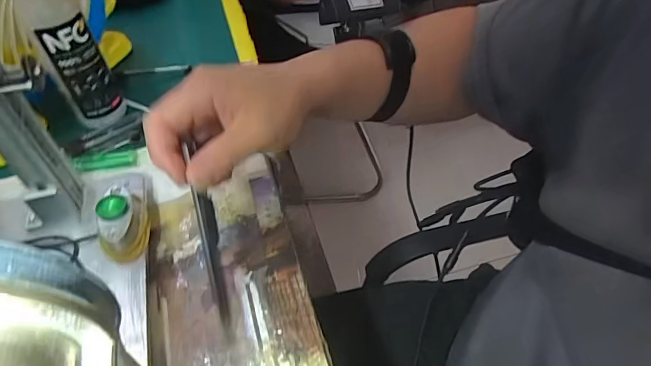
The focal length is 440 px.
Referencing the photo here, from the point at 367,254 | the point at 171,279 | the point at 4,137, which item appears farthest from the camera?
the point at 367,254

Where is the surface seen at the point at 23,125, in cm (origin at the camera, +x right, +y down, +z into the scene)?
(-21.3, -4.0, 31.1)

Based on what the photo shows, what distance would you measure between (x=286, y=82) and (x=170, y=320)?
0.196m

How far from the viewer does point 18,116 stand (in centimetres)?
30.8

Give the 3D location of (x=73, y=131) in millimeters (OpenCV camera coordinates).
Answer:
(-275, -56, 482)

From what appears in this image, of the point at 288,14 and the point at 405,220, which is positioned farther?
the point at 405,220

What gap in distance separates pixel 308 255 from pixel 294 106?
98.5 cm

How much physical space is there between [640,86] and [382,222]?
3.625 ft

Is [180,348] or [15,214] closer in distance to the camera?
[180,348]

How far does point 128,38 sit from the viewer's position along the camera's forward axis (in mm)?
570

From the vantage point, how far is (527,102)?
351 mm

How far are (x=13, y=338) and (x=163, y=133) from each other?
0.151m

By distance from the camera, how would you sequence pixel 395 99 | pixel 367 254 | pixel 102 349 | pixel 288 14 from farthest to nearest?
pixel 367 254, pixel 288 14, pixel 395 99, pixel 102 349

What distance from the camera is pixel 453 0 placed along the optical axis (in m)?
1.097

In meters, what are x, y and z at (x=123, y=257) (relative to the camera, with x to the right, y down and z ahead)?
(-0.158, 0.058, 0.344)

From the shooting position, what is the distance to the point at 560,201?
0.302 meters

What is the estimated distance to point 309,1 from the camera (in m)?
0.865

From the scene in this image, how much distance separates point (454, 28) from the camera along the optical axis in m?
0.405

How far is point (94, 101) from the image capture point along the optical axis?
0.452 meters

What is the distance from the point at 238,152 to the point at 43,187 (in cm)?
16.9

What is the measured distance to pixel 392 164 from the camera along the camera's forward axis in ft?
4.146

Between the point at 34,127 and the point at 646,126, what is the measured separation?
15.47 inches

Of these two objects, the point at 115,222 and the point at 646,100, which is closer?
the point at 646,100
